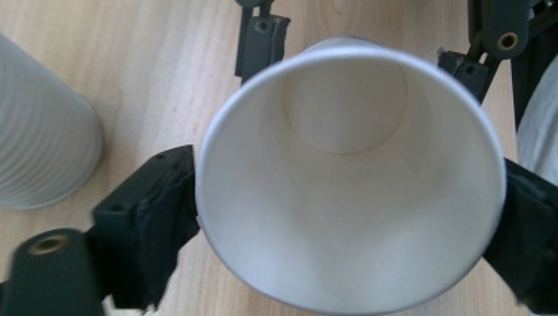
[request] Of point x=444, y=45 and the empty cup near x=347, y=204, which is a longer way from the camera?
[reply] Point x=444, y=45 is further.
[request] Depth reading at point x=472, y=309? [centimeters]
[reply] The depth is 17.7 cm.
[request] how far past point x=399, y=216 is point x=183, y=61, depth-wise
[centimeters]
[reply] That's about 10.8 cm.
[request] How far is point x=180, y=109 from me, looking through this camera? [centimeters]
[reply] The depth is 19.3 cm.
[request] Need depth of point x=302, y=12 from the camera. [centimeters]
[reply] That's 21.4 cm.
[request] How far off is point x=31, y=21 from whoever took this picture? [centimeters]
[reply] Its depth is about 20.1 cm.
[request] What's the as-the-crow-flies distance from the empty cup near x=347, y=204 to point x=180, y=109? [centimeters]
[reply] That's roughly 12.8 cm.
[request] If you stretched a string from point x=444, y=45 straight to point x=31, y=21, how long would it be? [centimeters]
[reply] 26.5 cm
